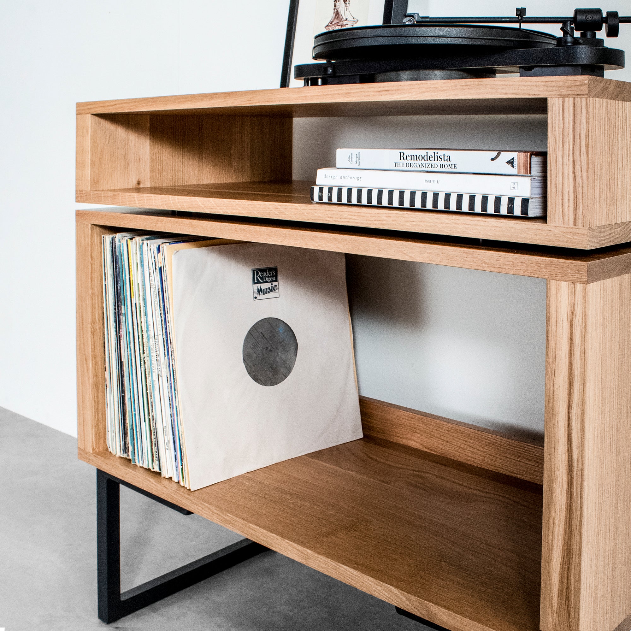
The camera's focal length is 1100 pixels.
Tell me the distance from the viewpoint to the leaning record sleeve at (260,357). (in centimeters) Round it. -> 175 cm
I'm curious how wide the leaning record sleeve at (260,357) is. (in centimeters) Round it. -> 28 cm
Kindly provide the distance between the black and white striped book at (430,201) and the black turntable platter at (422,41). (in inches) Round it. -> 8 in
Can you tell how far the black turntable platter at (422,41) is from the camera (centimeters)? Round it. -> 129 cm
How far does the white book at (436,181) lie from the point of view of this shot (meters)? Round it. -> 1.27 m
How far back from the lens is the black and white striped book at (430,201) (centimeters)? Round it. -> 127 cm
